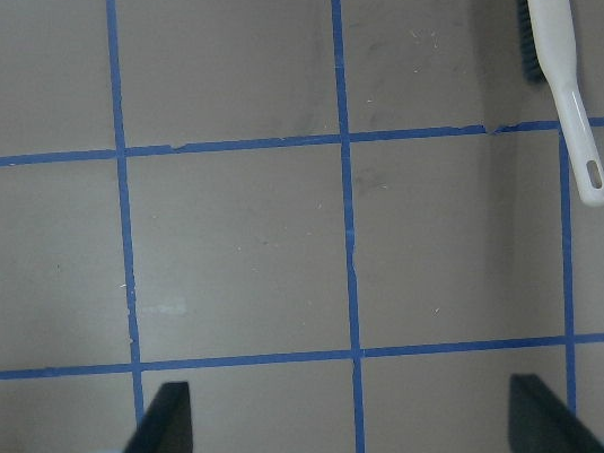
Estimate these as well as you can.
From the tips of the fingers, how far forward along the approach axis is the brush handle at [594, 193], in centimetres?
around 32.3cm

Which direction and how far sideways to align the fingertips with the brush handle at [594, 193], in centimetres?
24.7cm to the right

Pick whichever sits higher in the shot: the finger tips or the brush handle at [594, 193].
the brush handle at [594, 193]

